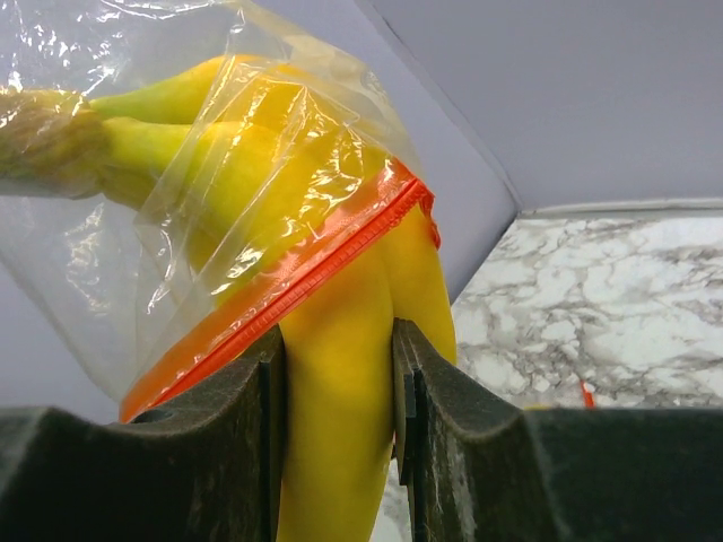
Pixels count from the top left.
For this image, determine the depth of the point at x=707, y=41. Give it in mm. No need to be exact. Just the number.
Answer:
521
What's the camera's distance to the point at x=192, y=115, in mm? No need to be exact. Just the number.
Answer:
143
Judging by depth only, is the point at x=678, y=265 nearer to the viewer than the point at x=459, y=72? True or false?
Answer:
true
Can you tell how far the point at x=494, y=254 is from the camera, in mm? No need to be exact. Just the number.
Answer:
946
What's the distance from my viewpoint to the point at x=540, y=182, in mm? No need to be exact. Just the number.
Answer:
905
What's the camera's distance to the point at x=580, y=168, in mm? No need to be exact. Just the number.
Answer:
807
